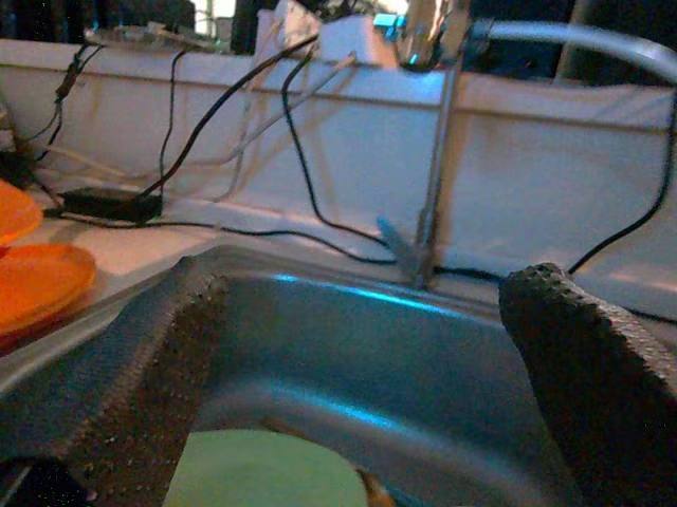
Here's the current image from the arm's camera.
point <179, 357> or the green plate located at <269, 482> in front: point <179, 357>
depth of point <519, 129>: 17.9 in
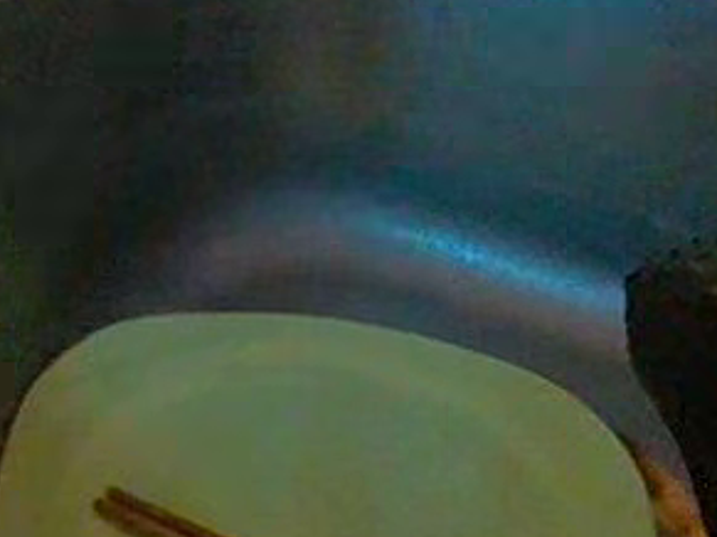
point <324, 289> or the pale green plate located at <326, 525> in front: the pale green plate located at <326, 525>
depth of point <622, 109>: 16.7 in
